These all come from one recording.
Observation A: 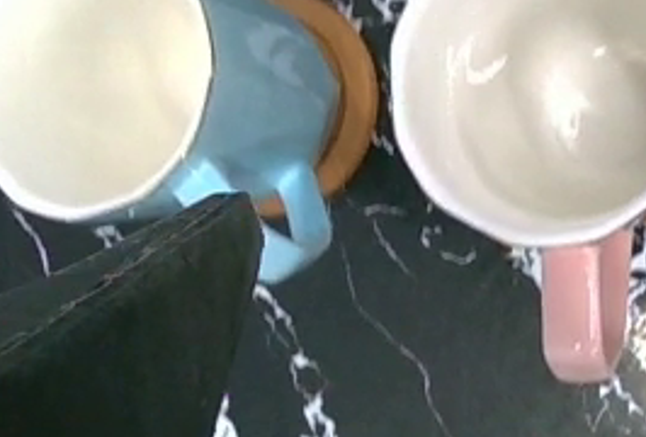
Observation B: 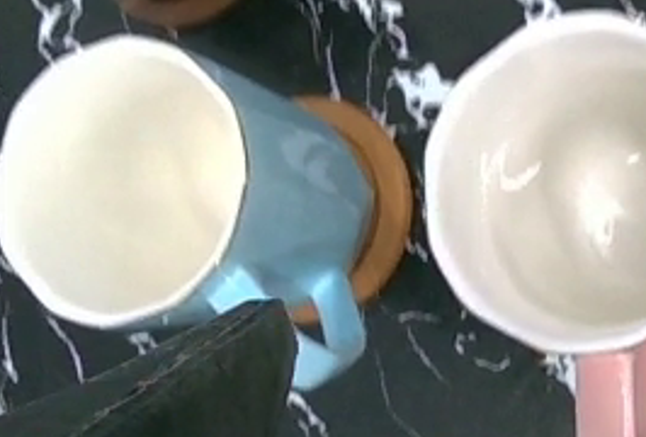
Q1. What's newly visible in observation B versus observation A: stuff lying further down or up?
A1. Up.

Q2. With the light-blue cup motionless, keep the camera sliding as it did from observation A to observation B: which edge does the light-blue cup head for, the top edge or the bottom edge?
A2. The bottom edge.

